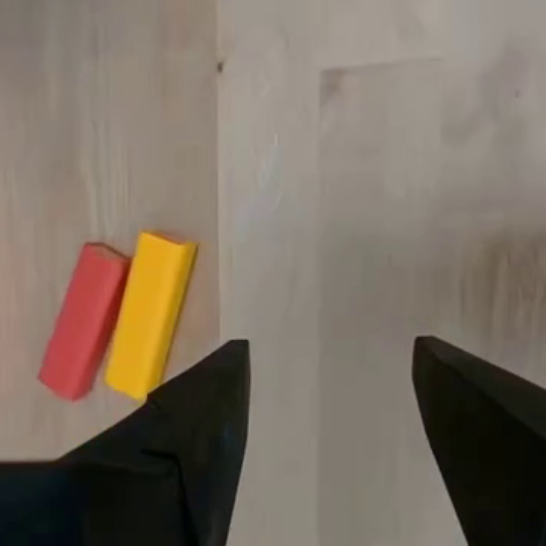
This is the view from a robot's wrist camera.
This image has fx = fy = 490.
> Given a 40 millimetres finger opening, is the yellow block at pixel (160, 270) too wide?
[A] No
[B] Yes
A
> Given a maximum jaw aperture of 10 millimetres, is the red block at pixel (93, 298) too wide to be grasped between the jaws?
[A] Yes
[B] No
A
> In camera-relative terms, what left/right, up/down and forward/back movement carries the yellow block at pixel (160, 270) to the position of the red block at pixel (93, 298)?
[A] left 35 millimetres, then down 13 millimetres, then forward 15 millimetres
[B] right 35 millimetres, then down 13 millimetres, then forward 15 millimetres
A
